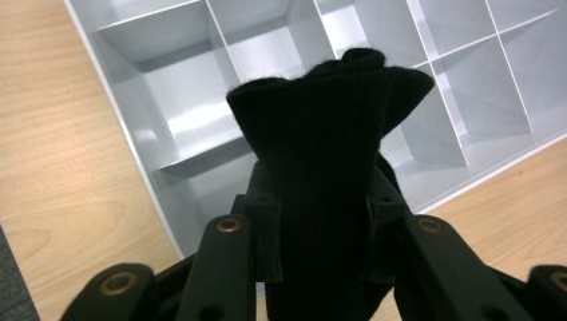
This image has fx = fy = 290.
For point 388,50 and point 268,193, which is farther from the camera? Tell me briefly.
point 388,50

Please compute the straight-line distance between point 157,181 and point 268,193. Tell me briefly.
0.082m or so.

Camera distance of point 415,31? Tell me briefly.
0.191m or so.

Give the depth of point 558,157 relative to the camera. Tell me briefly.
Its depth is about 0.290m.

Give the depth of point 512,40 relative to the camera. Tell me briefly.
I'd say 0.251m.

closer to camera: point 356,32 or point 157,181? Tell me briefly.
Point 157,181.

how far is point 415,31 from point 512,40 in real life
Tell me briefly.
Approximately 0.129m.

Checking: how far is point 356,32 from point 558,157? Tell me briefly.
I'd say 0.245m.

